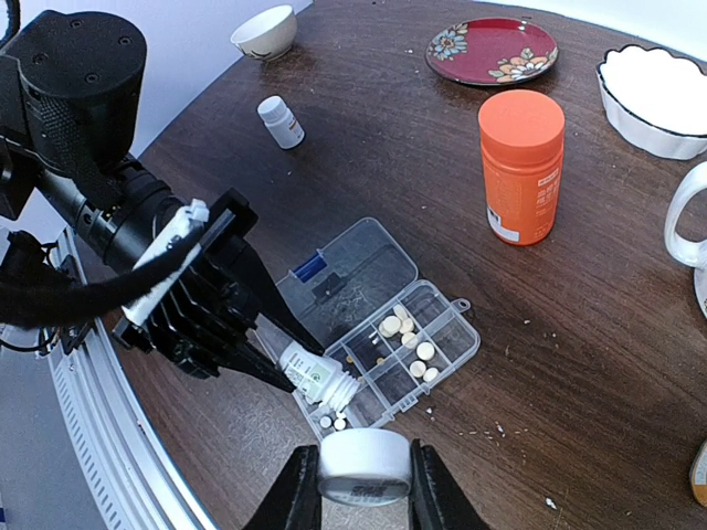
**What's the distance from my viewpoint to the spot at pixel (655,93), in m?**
Estimated at 0.272 metres.

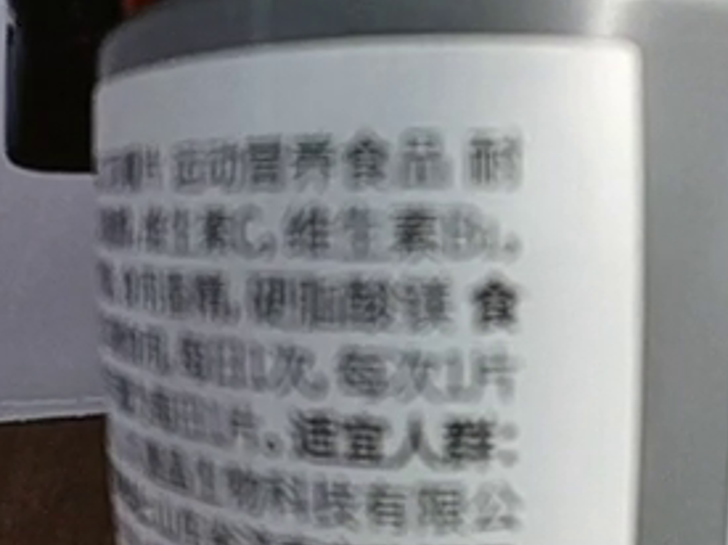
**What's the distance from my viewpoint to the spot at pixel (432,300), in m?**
Estimated at 0.045 metres.

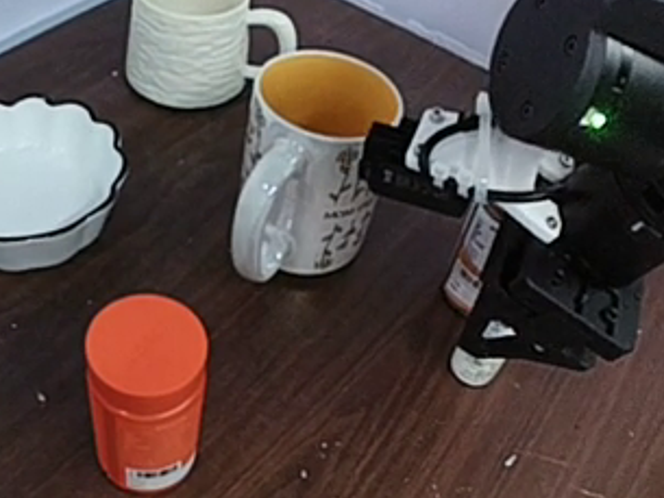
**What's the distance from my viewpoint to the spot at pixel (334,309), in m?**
Estimated at 0.463 metres.

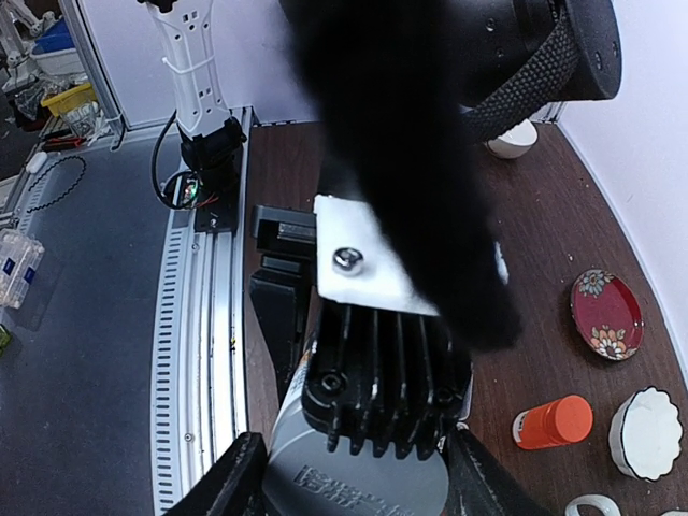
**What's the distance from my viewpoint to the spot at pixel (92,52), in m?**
Estimated at 0.486 metres.

